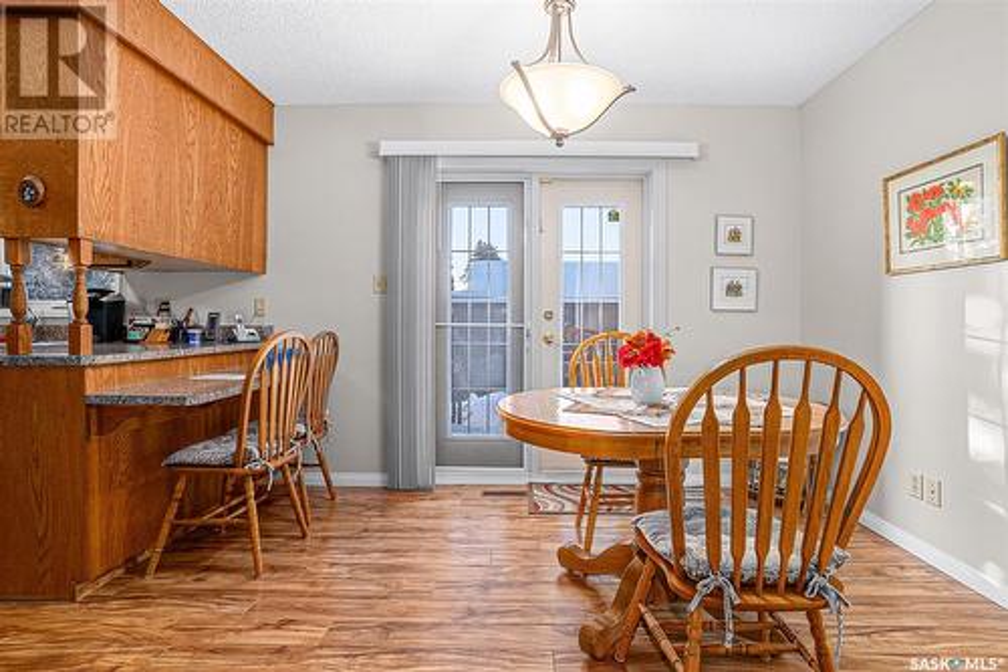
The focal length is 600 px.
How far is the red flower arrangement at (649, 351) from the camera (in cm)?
199.8
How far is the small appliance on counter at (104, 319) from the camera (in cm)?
340.8
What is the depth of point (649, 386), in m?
1.98
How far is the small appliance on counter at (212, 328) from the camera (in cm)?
352.3
